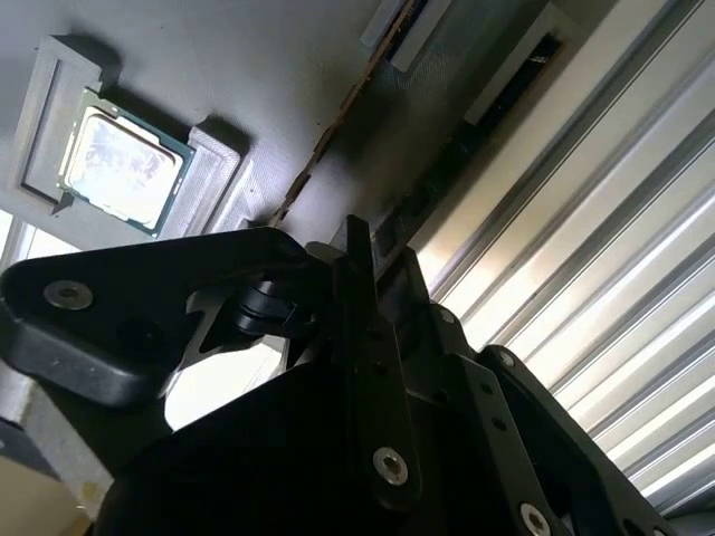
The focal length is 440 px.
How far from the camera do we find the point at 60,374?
65 millimetres

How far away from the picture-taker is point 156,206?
0.493ft

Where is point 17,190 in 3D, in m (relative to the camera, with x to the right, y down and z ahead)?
(-0.117, -0.026, 0.150)

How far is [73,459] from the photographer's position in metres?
0.062

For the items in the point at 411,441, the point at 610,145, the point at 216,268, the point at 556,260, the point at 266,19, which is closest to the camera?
the point at 411,441

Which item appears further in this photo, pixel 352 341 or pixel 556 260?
pixel 556 260

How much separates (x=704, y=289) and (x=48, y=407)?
230 millimetres

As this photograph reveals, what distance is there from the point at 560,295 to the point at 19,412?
0.185 meters

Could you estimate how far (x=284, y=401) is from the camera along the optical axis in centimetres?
7.7

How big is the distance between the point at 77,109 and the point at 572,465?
16.6 centimetres

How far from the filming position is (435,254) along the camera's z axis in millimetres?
180

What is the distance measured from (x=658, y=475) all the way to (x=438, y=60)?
25.1 cm

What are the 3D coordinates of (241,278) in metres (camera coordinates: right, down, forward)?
(-0.025, 0.003, 0.098)

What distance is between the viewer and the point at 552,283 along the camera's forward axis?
0.186 meters

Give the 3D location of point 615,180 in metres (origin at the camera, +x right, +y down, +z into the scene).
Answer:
(0.098, -0.033, 0.165)

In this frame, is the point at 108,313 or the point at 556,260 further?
the point at 556,260

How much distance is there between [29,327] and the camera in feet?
0.209

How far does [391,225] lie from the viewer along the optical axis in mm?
161

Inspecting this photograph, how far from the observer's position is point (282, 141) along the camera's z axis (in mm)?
150

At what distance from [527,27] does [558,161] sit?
4.9 centimetres

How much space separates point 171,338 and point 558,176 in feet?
0.485

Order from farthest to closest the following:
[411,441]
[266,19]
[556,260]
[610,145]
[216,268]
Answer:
[556,260] → [610,145] → [266,19] → [216,268] → [411,441]

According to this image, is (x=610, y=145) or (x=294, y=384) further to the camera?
(x=610, y=145)
